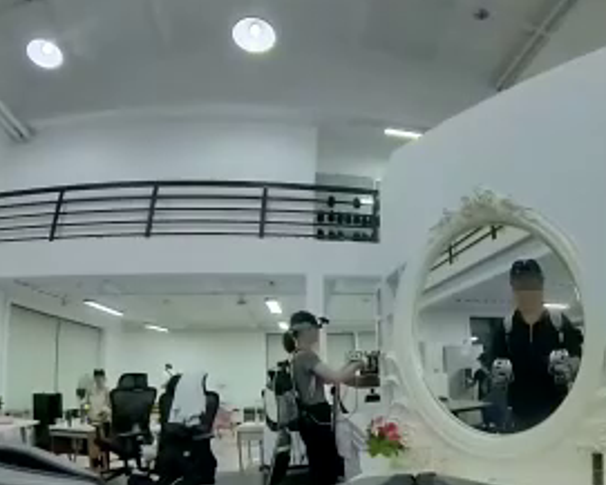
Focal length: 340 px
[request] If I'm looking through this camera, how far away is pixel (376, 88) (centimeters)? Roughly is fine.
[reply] Depth: 523 centimeters.
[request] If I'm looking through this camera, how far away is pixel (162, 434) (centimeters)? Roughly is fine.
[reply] Depth: 241 centimeters.
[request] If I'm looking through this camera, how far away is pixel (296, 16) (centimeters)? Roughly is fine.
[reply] Depth: 450 centimeters.
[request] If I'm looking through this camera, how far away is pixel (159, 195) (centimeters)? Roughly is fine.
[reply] Depth: 488 centimeters.
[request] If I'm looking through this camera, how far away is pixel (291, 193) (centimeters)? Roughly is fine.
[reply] Depth: 491 centimeters.
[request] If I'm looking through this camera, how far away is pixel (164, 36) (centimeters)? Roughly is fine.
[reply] Depth: 484 centimeters.
